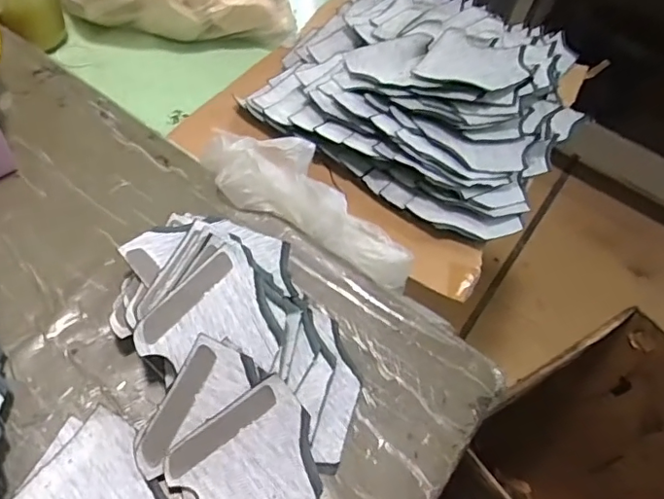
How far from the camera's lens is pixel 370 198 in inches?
23.37

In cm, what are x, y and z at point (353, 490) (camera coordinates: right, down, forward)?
(1.4, 17.3, 39.8)

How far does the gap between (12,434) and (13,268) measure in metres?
0.143

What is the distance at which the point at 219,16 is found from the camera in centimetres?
68.5

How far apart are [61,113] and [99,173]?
0.095 m

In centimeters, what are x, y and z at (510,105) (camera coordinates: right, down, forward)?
(19.4, -15.8, 62.5)

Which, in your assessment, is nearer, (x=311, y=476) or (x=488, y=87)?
(x=311, y=476)

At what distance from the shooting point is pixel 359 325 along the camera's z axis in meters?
0.468

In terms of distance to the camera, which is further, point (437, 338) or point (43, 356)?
point (437, 338)

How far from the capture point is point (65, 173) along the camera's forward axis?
1.666 ft

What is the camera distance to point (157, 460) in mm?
373

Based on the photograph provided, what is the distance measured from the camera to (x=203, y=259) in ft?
1.397

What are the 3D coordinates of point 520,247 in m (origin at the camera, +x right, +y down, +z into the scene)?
(0.498, -0.006, 1.528)

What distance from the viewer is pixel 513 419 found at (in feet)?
3.299

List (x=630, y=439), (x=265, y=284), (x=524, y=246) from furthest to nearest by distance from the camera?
(x=524, y=246) → (x=630, y=439) → (x=265, y=284)

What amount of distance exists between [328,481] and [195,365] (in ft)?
0.418

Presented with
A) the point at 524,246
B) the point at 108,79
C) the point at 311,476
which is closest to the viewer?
the point at 311,476

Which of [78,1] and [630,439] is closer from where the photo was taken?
[78,1]

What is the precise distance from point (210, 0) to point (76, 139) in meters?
0.260

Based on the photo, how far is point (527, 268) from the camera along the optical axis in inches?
59.35

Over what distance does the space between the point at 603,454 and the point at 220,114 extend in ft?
2.451

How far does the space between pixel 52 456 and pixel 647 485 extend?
80.4 centimetres

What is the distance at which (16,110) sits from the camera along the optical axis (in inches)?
21.20
